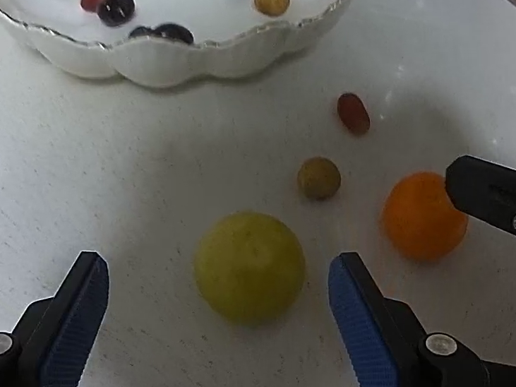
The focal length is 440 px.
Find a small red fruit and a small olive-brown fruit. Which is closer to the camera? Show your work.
Small red fruit: pixel (352, 114), depth ~ 26.1 cm
Small olive-brown fruit: pixel (319, 178), depth ~ 22.2 cm
Compare the depths: 22.2 < 26.1
Closer: small olive-brown fruit
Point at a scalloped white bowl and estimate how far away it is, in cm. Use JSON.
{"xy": [153, 72], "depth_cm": 23.5}
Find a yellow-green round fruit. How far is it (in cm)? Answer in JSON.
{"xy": [250, 268], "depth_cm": 16.4}
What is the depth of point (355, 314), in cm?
9.4
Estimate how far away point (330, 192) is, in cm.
22.6
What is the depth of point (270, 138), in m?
0.263
